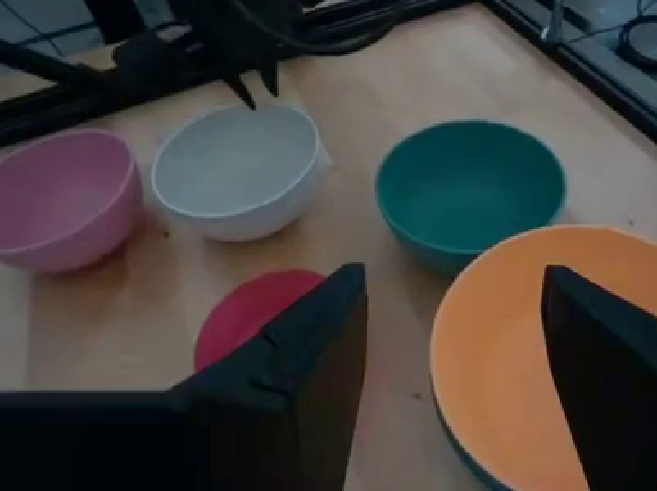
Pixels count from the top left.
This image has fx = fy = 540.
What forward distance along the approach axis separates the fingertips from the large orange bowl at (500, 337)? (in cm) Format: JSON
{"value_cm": 20.4}
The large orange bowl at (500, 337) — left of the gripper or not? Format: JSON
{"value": false}
